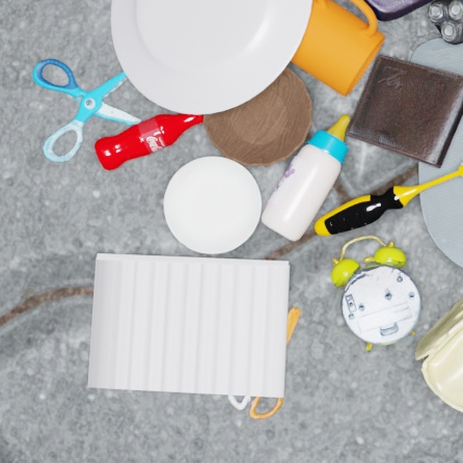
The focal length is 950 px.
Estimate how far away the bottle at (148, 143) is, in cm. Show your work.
Edge pixels: (98, 159), (202, 115)
Real size across the line of sight ≈ 12.2 cm
Apparent size = √((202 − 98)² + (159 − 115)²) = 113 px
Depth = focal length × real size / apparent size = 950 × 12.2 / 113 = 102.6 cm
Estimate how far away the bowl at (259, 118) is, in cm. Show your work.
Edge pixels: (216, 148), (309, 94)
Real size across the line of sight ≈ 11.6 cm
Apparent size = √((309 − 216)² + (148 − 94)²) = 108 px
Depth = focal length × real size / apparent size = 950 × 11.6 / 108 = 102.0 cm
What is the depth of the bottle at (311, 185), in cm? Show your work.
Edge pixels: (348, 114), (276, 233)
Real size across the line of sight ≈ 14.7 cm
Apparent size = √((348 − 276)² + (233 − 114)²) = 139 px
Depth = focal length × real size / apparent size = 950 × 14.7 / 139 = 100.5 cm
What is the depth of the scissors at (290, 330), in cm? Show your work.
Edge pixels: (301, 309), (234, 407)
Real size across the line of sight ≈ 12.6 cm
Apparent size = √((301 − 234)² + (407 − 309)²) = 119 px
Depth = focal length × real size / apparent size = 950 × 12.6 / 119 = 100.6 cm
